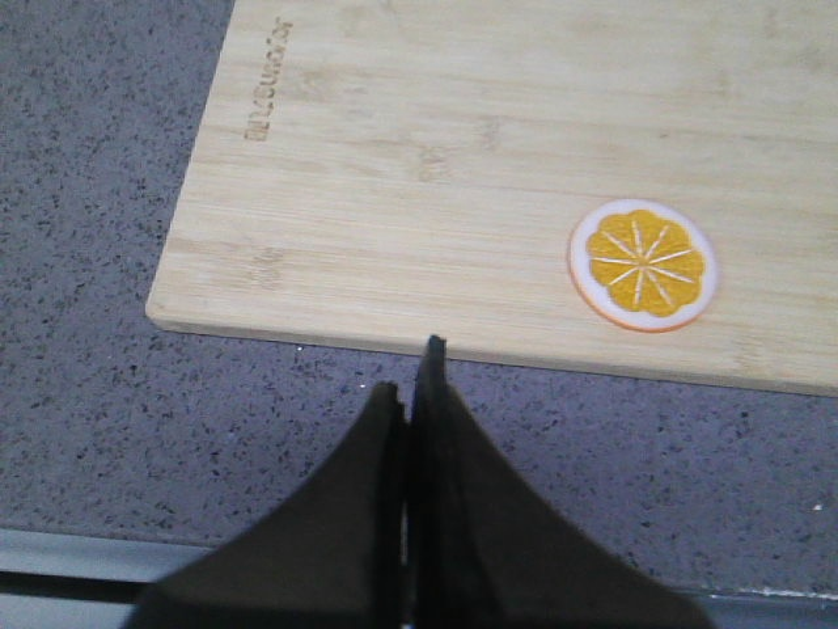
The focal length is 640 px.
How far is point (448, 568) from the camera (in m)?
0.075
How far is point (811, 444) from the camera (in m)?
0.248
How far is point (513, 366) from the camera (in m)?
0.261
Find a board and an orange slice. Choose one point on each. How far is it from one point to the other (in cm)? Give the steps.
Board: pixel (400, 163), depth ≈ 28.3 cm
Orange slice: pixel (644, 269), depth ≈ 25.7 cm
Offset in the image plane ≈ 10.9 cm
Depth offset = 28.3 − 25.7 = 2.6 cm
Distance = √(offset in the image plane² + depth offset²) = √(10.9² + 2.6²) = 11.2 cm
